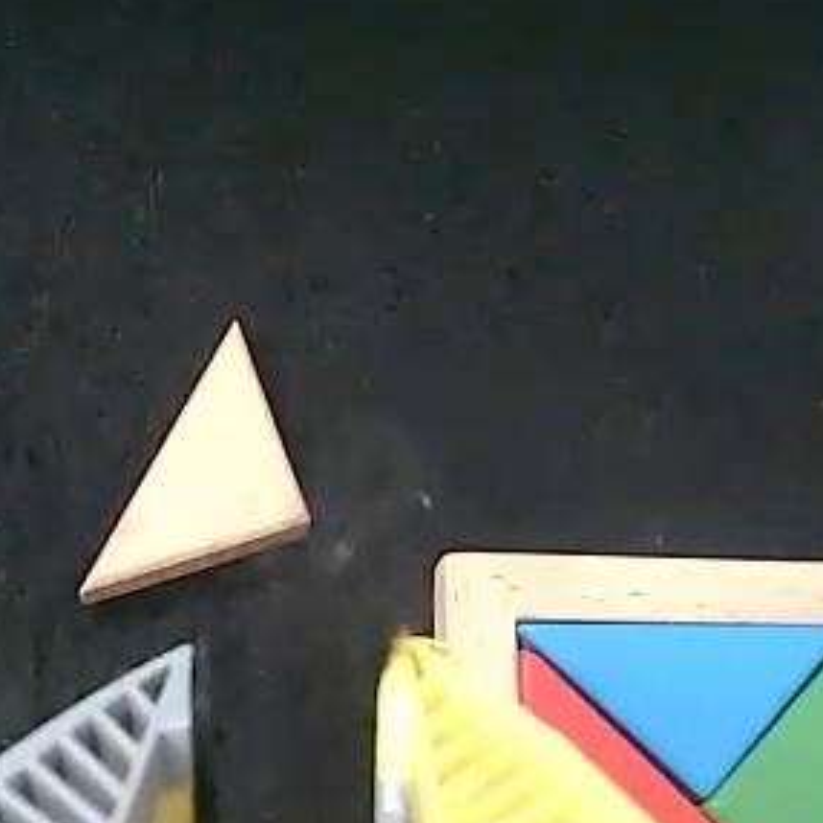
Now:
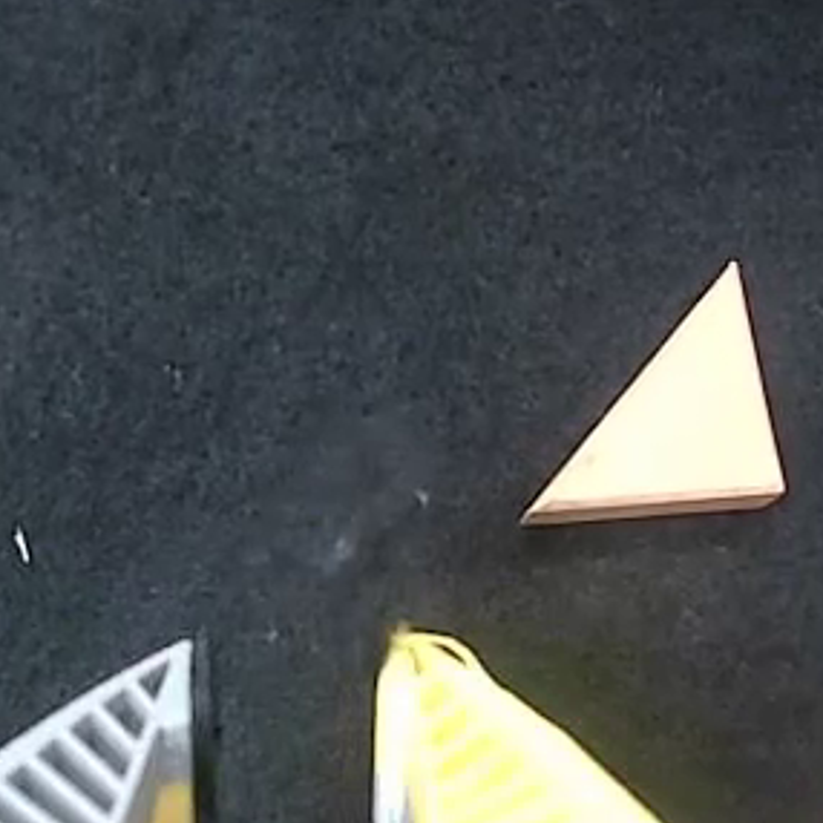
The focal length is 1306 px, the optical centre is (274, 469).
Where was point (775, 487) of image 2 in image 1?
[303, 519]
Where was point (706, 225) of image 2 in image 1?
[209, 294]
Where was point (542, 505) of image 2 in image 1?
[98, 578]
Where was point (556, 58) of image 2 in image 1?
[59, 166]
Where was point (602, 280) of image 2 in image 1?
[132, 361]
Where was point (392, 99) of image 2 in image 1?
out of view
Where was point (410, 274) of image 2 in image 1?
out of view
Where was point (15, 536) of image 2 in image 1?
out of view
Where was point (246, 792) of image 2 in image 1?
out of view
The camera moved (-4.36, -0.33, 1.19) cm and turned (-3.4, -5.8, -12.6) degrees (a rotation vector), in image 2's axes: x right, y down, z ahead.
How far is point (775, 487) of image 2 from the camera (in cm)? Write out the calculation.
Same point in image 1: (303, 519)
Lens distortion: small
Corrected for the turn = (303, 519) rotated by (3.4, 5.8, 12.6) degrees = (432, 462)
Disparity in x = 432 - 775 = -343 px
Pixels from centre = 432 - 274 = 158 px
Depth = (focal length × move right - pixels from centre × move ahead) / disparity = (1306 × (-4.36) - 158 × 1.19) / (-343) = (-5694.16 - 188.02) / (-343) = -5882.18 / (-343) = 17.1 cm
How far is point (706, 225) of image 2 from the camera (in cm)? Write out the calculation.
Same point in image 1: (209, 294)
Lens distortion: small
Corrected for the turn = (209, 294) rotated by (3.4, 5.8, 12.6) degrees = (389, 219)
Disparity in x = 389 - 706 = -317 px
Pixels from centre = 389 - 274 = 115 px
Depth = (focal length × move right - pixels from centre × move ahead) / disparity = (1306 × (-4.36) - 115 × 1.19) / (-317) = (-5694.16 - 136.85) / (-317) = -5831.01 / (-317) = 18.4 cm
